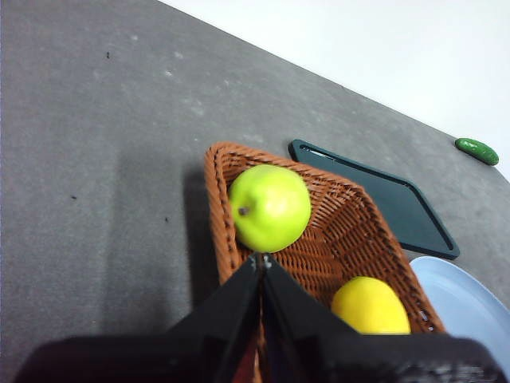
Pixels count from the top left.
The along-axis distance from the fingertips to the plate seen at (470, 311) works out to 0.26m.
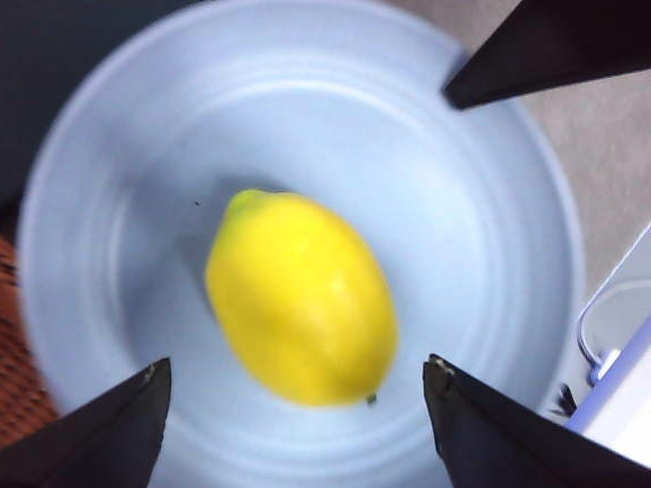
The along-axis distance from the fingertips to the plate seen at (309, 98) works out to 0.13m.
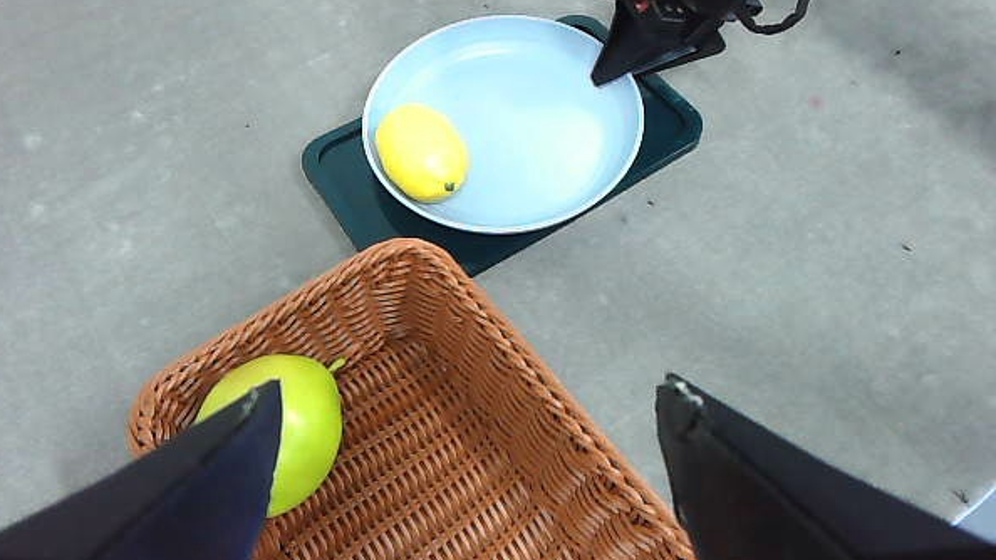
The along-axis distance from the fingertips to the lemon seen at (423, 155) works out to 0.38m.
